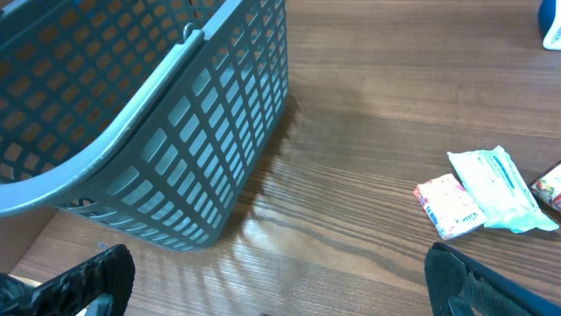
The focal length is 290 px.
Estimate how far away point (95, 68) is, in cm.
42.7
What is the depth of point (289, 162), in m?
0.48
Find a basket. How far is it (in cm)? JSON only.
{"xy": [117, 169], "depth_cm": 19.5}
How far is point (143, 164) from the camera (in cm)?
21.4
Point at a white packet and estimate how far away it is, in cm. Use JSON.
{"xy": [493, 183], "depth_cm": 36.3}
